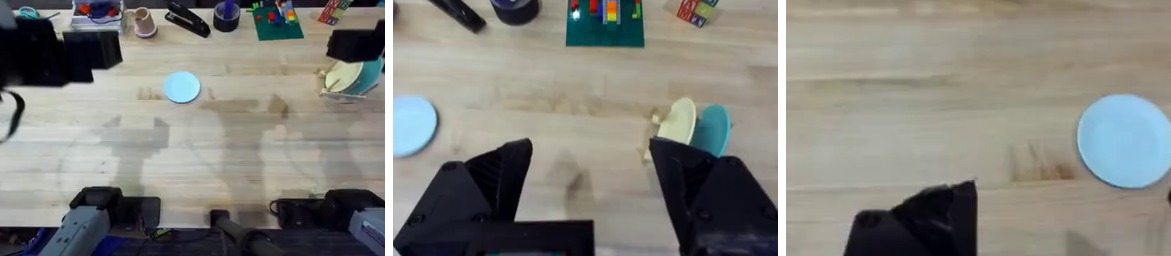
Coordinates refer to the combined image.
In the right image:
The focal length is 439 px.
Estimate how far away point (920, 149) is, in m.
0.515
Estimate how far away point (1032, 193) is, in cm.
50.1
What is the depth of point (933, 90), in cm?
53.7
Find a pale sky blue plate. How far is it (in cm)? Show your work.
Pixel: (1126, 140)
Endpoints: (1126, 94), (1126, 188)
Size in the image = 188 - 94 = 94 px
Actual size ≈ 11.5 cm
Distance = focal length · actual size / size in the image = 439 · 11.5 / 94 = 53.7 cm
